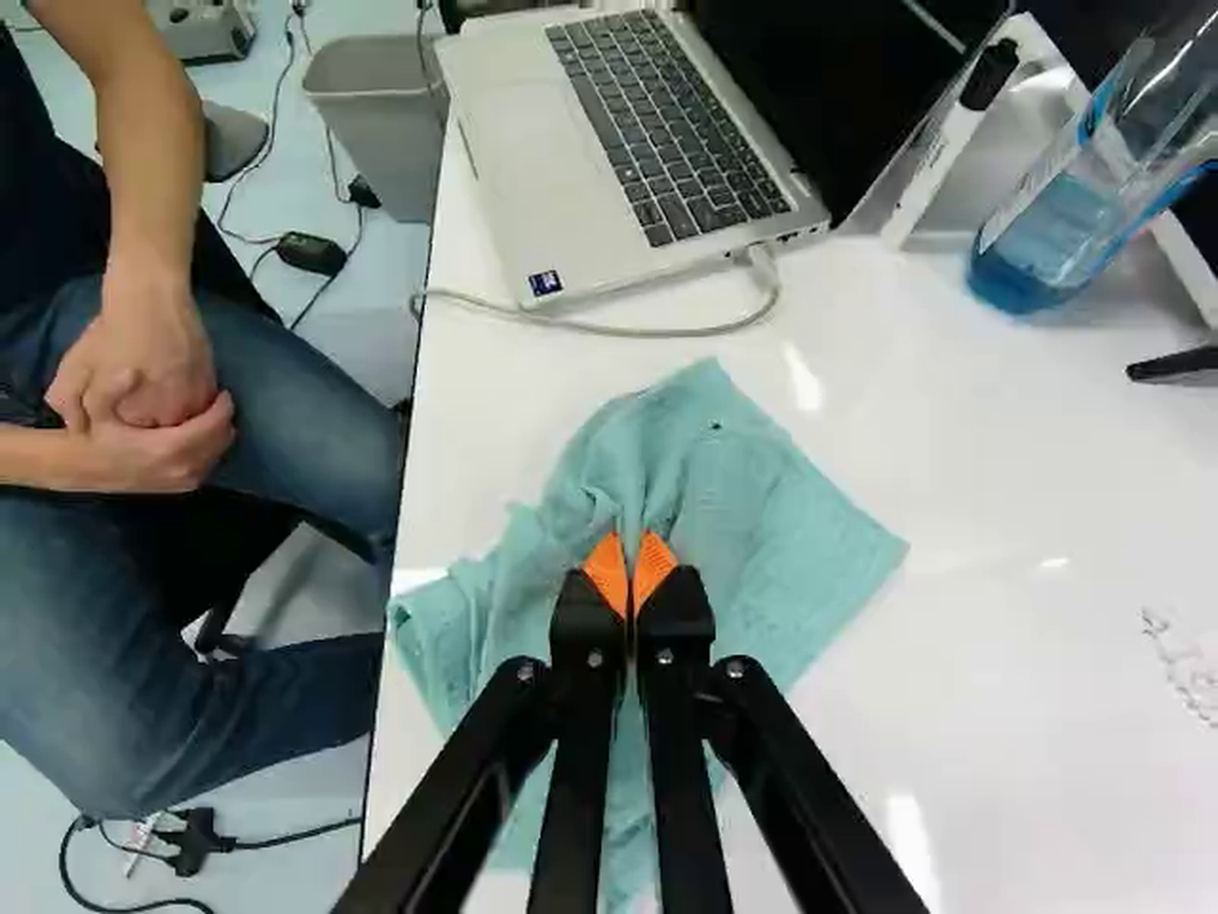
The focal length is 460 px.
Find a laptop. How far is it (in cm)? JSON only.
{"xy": [644, 143], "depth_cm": 33.9}
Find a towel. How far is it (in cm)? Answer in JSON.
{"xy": [682, 461], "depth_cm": 21.9}
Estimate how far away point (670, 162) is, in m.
0.332
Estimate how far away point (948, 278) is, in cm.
30.9
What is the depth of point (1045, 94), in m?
0.388
